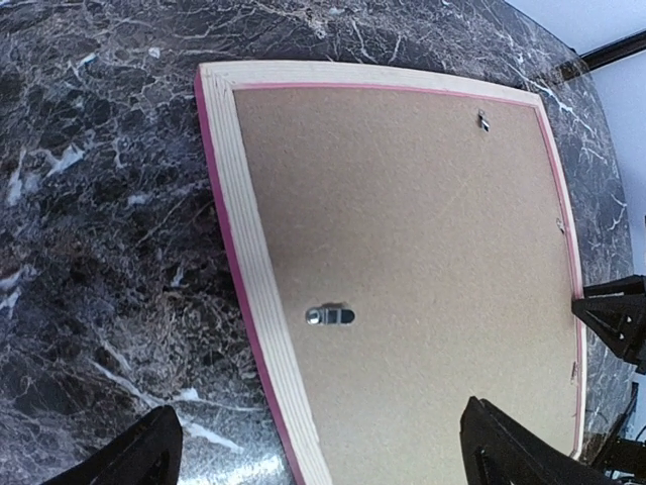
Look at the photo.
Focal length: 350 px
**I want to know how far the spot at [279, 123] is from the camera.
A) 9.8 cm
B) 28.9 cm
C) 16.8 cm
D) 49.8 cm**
C

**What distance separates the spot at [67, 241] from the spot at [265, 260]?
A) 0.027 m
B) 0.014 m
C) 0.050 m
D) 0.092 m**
D

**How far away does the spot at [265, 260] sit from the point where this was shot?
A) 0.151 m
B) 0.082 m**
A

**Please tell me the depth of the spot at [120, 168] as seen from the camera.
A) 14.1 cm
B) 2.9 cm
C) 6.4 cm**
A

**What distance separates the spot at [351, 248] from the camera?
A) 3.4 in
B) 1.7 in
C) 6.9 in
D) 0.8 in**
C

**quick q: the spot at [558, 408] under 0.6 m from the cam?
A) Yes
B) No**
A

